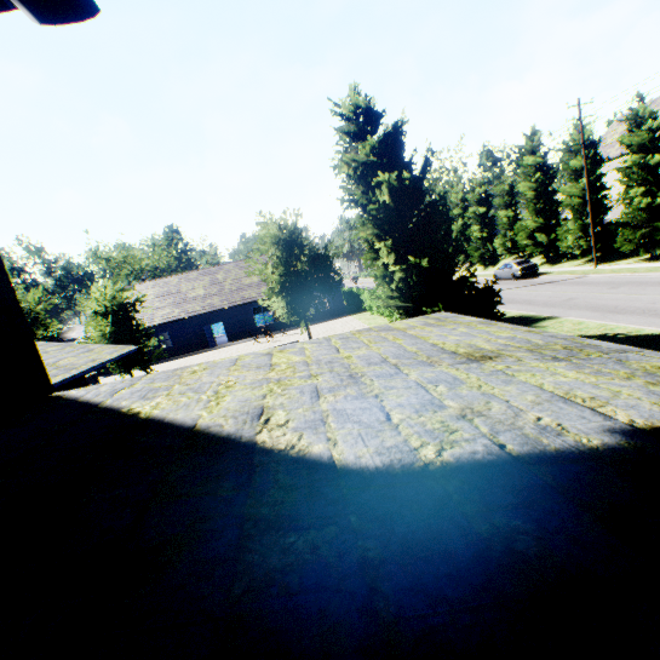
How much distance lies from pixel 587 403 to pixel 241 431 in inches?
79.2

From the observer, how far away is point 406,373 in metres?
3.16

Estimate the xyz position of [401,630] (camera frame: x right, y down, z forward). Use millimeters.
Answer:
(159, 671, 831)

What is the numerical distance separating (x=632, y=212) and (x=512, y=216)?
16.0 m

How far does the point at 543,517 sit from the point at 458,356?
264 cm

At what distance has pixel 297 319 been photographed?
2129 centimetres

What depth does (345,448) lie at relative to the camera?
179 centimetres

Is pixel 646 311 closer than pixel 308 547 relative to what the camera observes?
No

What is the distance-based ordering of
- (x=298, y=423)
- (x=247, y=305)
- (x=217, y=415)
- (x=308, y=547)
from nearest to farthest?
(x=308, y=547)
(x=298, y=423)
(x=217, y=415)
(x=247, y=305)

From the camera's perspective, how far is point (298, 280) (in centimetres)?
1920

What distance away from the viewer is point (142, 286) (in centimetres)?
4146

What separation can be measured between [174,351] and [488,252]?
123 feet

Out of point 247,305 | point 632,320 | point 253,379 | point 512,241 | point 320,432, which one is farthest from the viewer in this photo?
point 512,241

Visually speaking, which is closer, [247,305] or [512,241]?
[247,305]

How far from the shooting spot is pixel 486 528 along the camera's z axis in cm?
116

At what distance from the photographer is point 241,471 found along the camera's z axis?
5.30 ft

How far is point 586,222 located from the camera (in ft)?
101

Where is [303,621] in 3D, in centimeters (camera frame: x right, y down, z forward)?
(-6, 68, 87)

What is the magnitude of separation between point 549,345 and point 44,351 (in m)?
13.0

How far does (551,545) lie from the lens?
3.50 ft

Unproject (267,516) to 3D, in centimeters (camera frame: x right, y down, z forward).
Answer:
(-21, 63, 129)

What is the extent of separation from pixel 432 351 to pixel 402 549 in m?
3.12

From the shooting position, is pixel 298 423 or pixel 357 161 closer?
pixel 298 423
